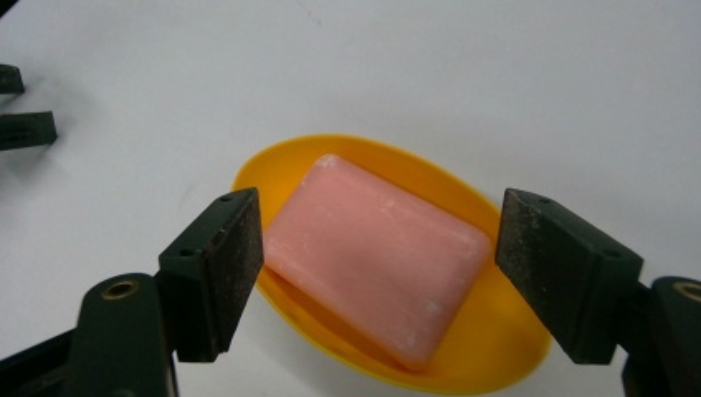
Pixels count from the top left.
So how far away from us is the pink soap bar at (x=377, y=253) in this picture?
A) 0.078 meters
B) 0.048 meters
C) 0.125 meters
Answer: C)
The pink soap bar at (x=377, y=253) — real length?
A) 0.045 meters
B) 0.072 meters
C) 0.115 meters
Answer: B)
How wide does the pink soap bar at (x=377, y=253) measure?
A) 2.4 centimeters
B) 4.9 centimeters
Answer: B)
